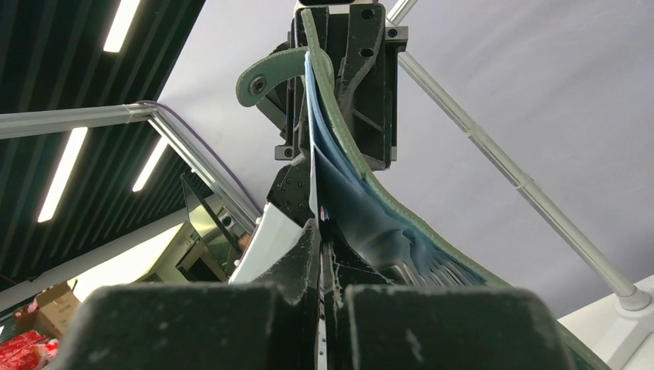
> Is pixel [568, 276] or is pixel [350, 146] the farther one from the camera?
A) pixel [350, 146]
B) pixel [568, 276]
B
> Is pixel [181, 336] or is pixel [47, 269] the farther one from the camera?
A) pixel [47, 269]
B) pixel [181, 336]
A
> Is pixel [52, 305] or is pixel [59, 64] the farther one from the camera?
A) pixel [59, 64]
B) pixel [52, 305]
B
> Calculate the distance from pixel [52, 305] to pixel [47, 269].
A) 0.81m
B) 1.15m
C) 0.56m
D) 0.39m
C
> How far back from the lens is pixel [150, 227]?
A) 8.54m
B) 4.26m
B
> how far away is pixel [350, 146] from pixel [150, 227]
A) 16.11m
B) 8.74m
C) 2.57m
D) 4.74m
D
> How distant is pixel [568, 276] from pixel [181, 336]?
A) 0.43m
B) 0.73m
B
